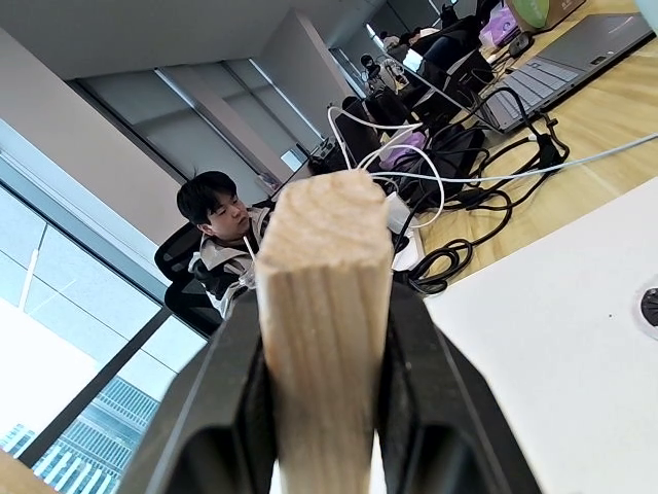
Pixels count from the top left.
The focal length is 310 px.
The spot at (641,287) or the spot at (557,201): which one is farther away from the camera? the spot at (557,201)
The spot at (568,451) or the spot at (521,390): which one is farther away from the camera? the spot at (521,390)
Less than 31 mm from the camera: is that where the spot at (320,366) is? (Y/N) N
